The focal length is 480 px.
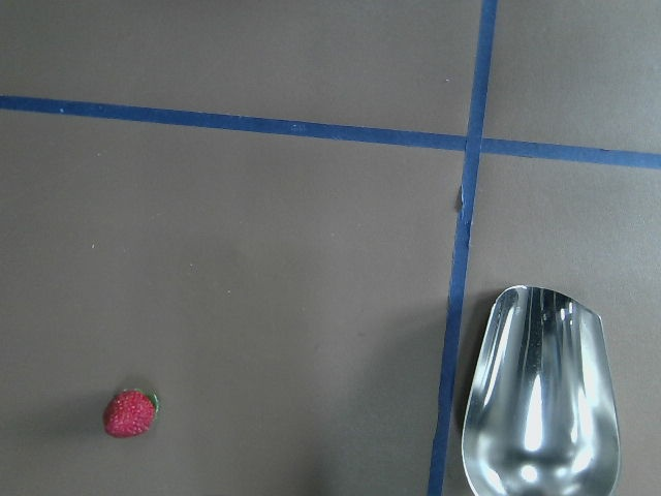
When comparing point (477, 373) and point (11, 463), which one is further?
point (11, 463)

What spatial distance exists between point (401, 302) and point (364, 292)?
0.026 metres

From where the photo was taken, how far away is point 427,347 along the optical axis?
1.085 ft

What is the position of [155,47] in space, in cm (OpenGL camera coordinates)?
(-12.2, 13.8, -33.0)

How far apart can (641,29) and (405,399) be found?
297 millimetres

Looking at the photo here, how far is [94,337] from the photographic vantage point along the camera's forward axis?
33.9 centimetres

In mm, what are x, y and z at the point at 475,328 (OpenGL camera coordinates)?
(99, -56, -329)

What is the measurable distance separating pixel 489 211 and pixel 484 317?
0.073 m

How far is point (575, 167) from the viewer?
1.059 ft

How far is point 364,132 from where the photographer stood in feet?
1.072

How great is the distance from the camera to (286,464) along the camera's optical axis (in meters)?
0.337

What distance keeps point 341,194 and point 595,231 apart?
174 mm

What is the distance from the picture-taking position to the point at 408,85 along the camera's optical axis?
32.5 cm

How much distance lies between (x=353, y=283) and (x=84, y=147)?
0.211 m

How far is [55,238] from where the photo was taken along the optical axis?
1.107 feet

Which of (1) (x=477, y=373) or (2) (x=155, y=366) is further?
(2) (x=155, y=366)

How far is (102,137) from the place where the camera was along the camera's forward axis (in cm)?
33.4

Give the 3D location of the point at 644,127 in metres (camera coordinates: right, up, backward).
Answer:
(0.211, 0.080, -0.320)

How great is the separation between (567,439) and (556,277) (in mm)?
105

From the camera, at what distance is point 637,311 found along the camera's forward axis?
325 millimetres
